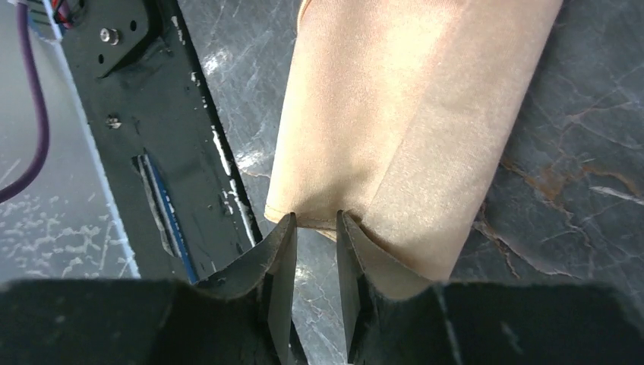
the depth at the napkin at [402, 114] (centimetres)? 13.4 cm
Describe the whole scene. Two dark gripper fingers reach in from the bottom edge toward a folded piece of tan fabric with a stitched edge. The fabric lies on a dark grey, marble-like surface with brown and white veins. On the left are a black panel with metal fasteners, a purple cable and a pale speckled area.
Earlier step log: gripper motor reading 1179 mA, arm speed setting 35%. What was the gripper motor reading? 1179 mA
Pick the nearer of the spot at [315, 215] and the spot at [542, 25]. The spot at [542, 25]
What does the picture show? A gripper's two dark fingers are at the edge of a folded tan cloth on a dark, veined surface.
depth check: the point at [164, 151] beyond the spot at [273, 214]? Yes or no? Yes
